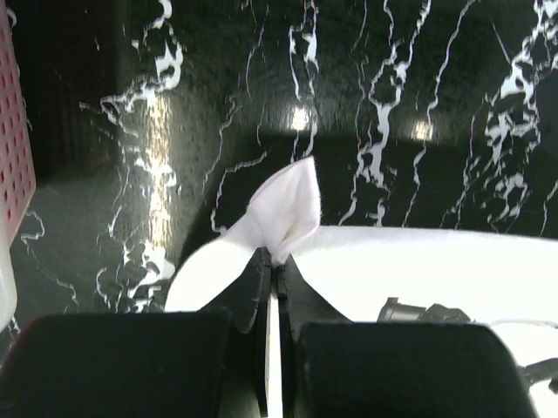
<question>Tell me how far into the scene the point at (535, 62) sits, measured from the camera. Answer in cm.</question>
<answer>About 24.2 cm</answer>
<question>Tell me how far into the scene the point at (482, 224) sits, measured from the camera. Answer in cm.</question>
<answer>About 30.0 cm</answer>
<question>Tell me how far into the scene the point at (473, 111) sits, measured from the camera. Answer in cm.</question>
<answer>About 25.2 cm</answer>
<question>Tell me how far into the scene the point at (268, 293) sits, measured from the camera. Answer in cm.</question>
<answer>About 9.5 cm</answer>
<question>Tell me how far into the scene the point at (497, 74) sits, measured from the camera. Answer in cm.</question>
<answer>About 24.2 cm</answer>
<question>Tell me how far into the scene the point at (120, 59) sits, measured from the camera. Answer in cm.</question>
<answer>About 20.7 cm</answer>
